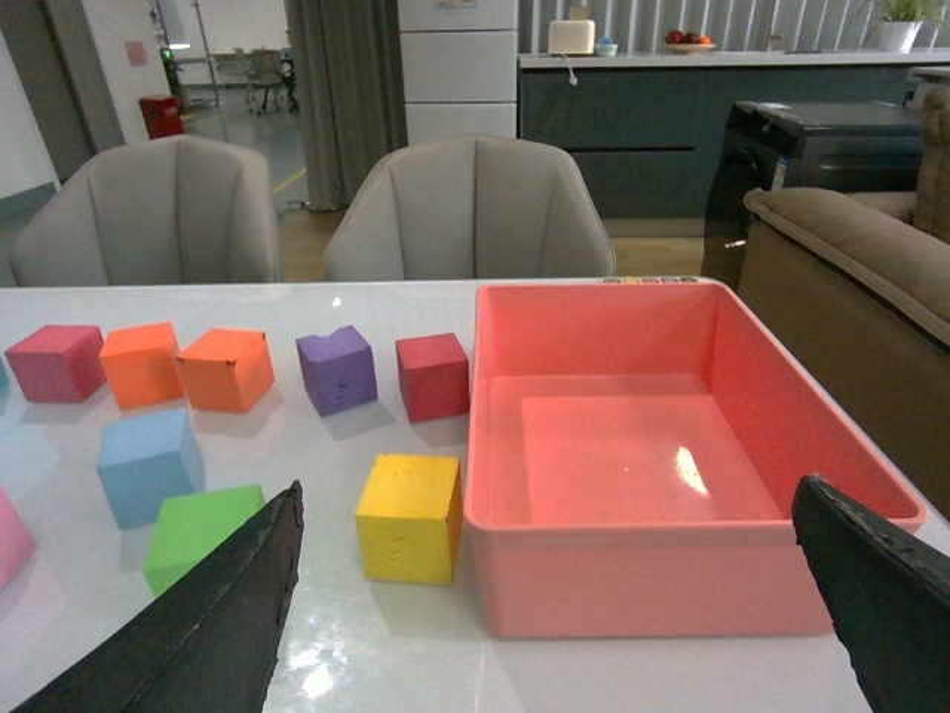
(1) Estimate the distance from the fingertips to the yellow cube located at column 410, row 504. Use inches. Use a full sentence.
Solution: The gap from the gripper tips to the yellow cube located at column 410, row 504 is around 11.5 in.
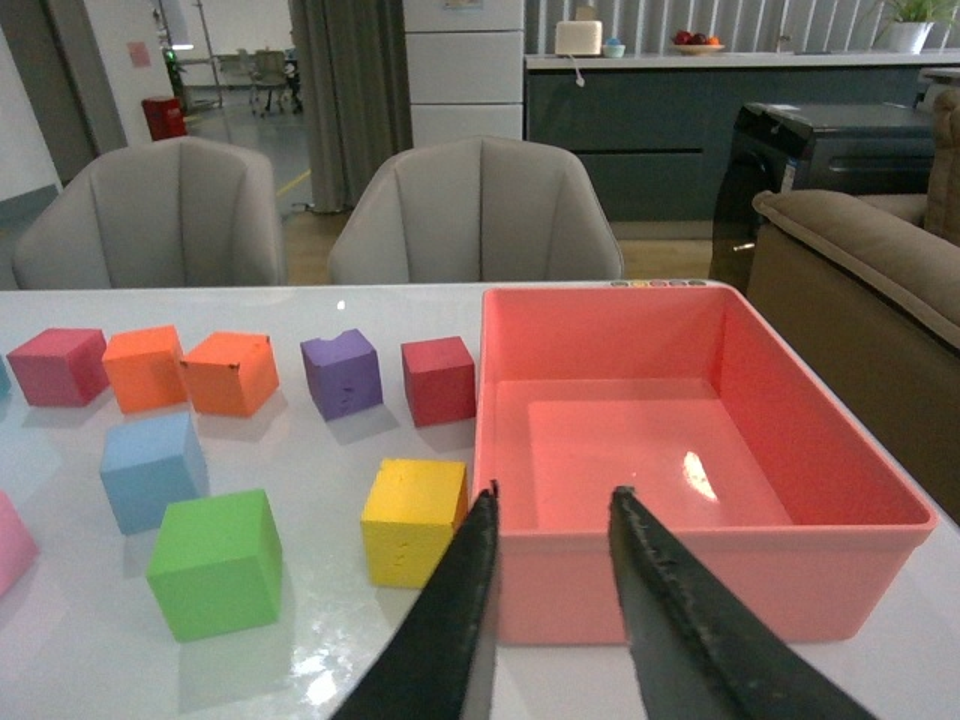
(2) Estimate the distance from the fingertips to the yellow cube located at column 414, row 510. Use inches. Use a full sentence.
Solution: The gap from the gripper tips to the yellow cube located at column 414, row 510 is around 11.6 in.
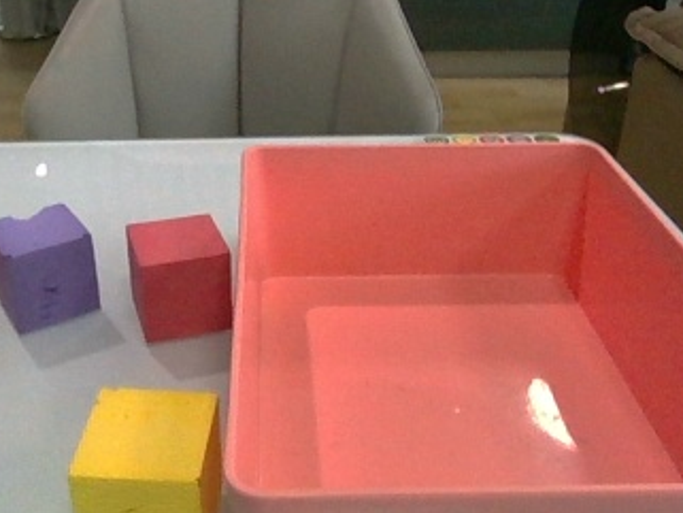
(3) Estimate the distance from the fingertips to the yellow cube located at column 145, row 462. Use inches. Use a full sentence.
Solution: The gap from the gripper tips to the yellow cube located at column 145, row 462 is around 11.5 in.
